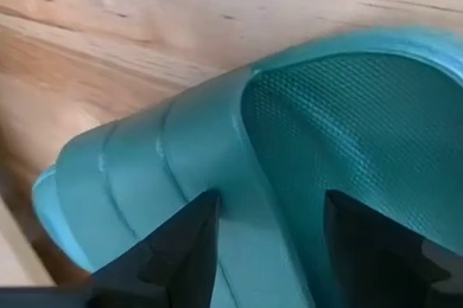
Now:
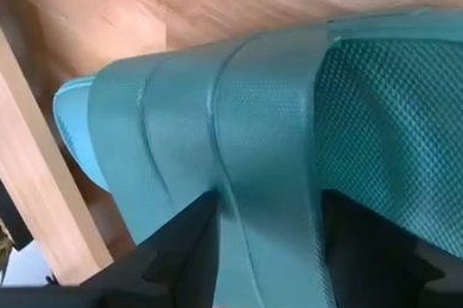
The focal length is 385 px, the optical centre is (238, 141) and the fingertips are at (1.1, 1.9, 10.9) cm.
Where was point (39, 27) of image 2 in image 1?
[2, 135]
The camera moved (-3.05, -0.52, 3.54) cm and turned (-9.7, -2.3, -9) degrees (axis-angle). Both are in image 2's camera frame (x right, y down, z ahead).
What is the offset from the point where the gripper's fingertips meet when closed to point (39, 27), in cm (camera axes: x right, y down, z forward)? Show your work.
In image 1: (2, 135)
Lens distortion: small, but the shift is too small to rely on once the turn is undone
Depth by eye: about 27.5 cm
Right of the camera: about -14.4 cm
Down from the camera: about -8.2 cm
From the fingertips = (right, down, depth) - fingertips = (-14.4, -8.2, 27.5) - (1.1, 1.9, 10.9) = (-15.5, -10.1, 16.6) cm
Between the fingers? no
